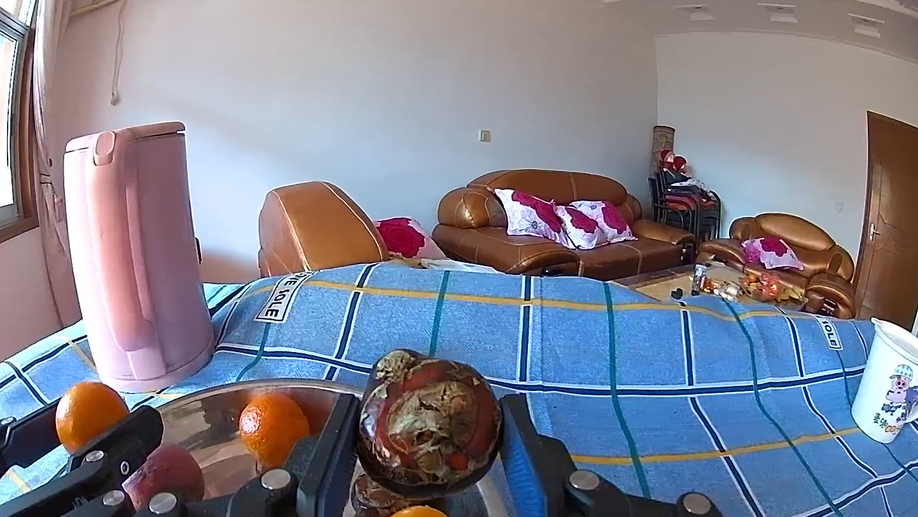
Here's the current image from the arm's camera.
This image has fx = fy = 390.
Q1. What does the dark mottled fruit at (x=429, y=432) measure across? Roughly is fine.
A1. 4cm

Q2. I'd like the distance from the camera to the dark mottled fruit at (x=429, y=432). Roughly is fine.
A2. 10cm

